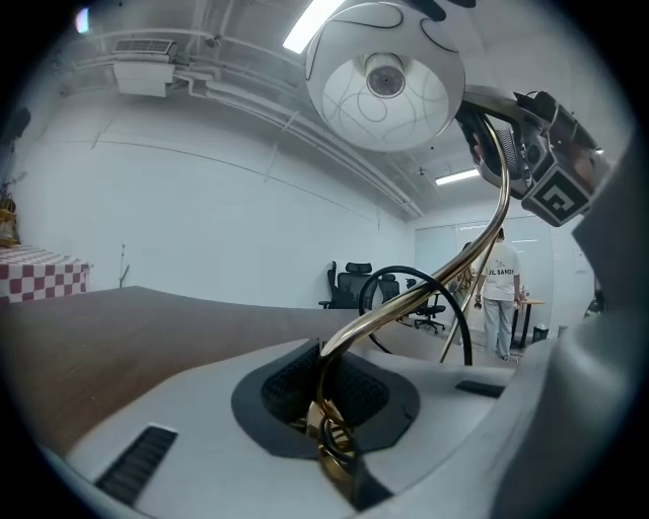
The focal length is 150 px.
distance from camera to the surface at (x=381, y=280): 274 cm.
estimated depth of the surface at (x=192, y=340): 24 cm.
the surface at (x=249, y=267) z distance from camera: 162 cm.
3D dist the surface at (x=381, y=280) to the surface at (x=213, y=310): 273 cm.
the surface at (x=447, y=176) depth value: 196 cm.
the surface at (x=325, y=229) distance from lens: 222 cm.
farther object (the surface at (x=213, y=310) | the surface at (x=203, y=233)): The surface at (x=203, y=233).
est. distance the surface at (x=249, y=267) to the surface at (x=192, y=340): 149 cm.
